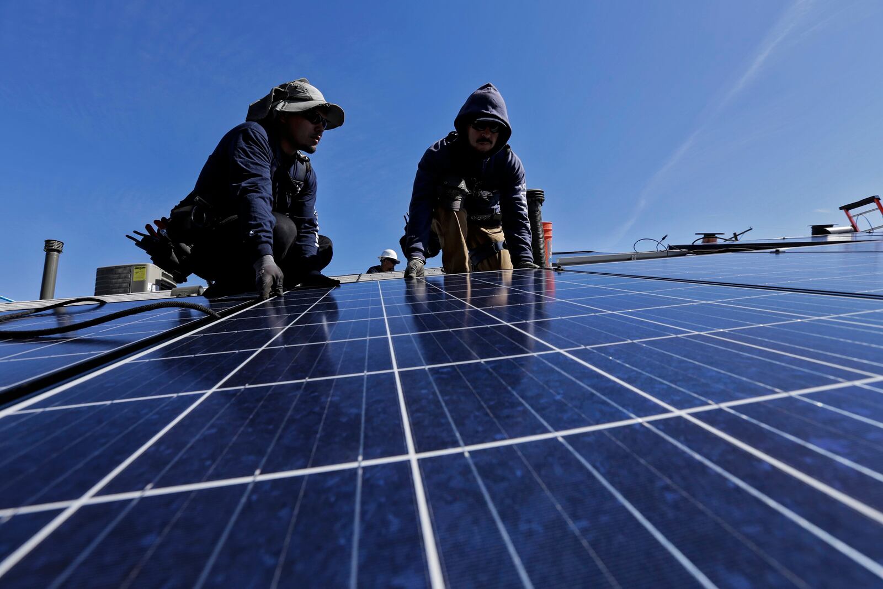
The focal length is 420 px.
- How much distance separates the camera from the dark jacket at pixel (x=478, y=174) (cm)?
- 184.8 centimetres.
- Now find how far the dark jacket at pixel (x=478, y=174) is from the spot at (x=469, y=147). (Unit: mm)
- 132 millimetres.
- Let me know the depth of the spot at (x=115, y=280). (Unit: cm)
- 243.4 centimetres.
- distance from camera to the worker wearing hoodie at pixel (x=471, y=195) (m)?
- 1.985 metres.
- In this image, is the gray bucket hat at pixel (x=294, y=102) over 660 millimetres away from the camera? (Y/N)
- Y.
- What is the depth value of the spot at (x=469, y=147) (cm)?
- 175.6 centimetres.
